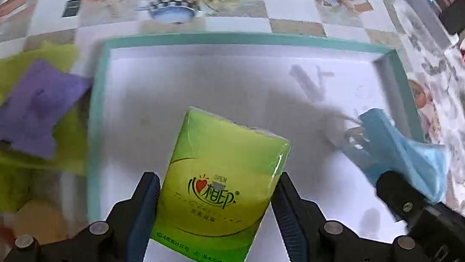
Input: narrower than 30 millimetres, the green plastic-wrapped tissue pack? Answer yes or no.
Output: No
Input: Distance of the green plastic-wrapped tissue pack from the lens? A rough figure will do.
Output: 100 millimetres
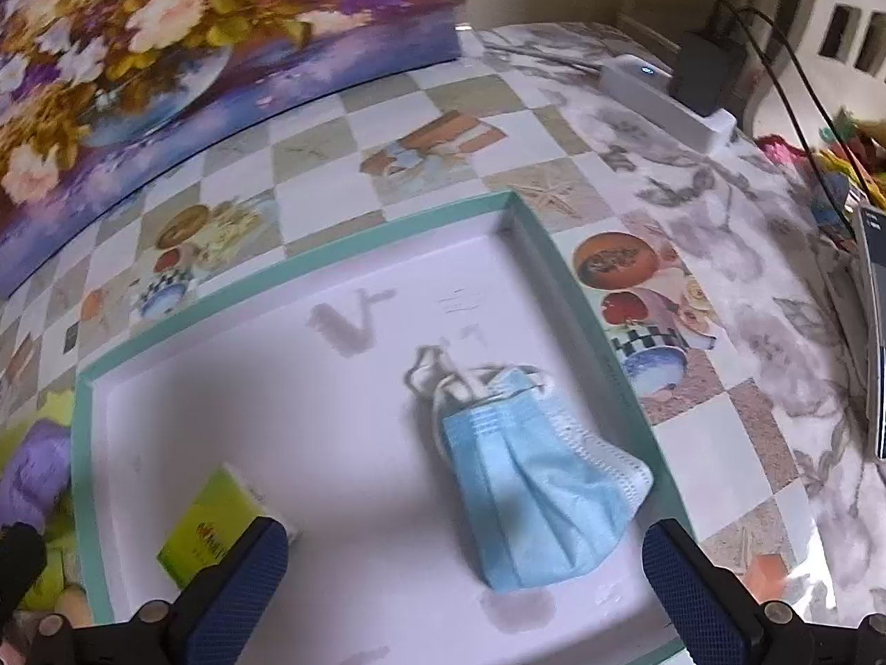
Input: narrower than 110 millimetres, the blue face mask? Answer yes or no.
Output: Yes
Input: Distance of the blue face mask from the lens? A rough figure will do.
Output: 159 millimetres
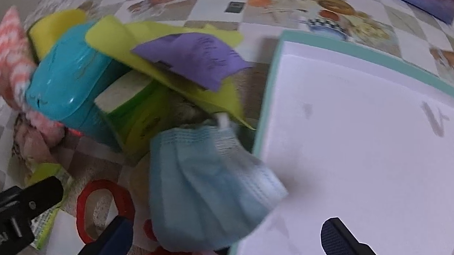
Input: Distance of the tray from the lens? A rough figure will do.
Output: 162 millimetres
